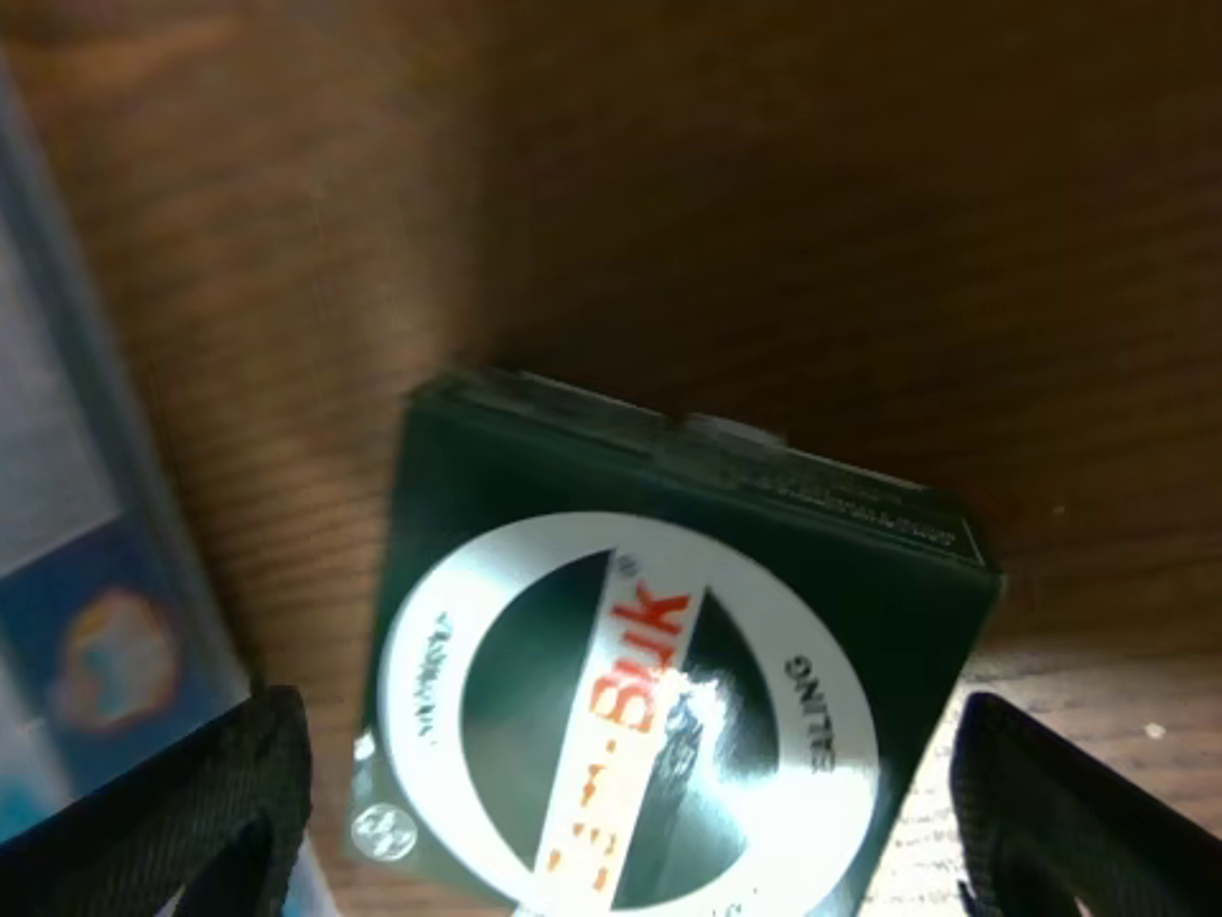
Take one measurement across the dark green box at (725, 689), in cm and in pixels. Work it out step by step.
True size ≈ 5.7 cm
Edges: (380, 610), (929, 736)
Size in the image = √((929 − 380)² + (736 − 610)²) = 563 px
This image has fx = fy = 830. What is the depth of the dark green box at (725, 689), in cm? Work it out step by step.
Depth = focal length × true size ÷ size in the image = 830 × 5.7 ÷ 563 = 8.4 cm
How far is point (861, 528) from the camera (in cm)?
7.9
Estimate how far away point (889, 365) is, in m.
0.096
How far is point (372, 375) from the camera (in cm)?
11.2
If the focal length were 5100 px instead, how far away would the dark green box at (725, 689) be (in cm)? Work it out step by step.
Depth = focal length × true size ÷ size in the image = 5100 × 5.7 ÷ 563 = 51.6 cm
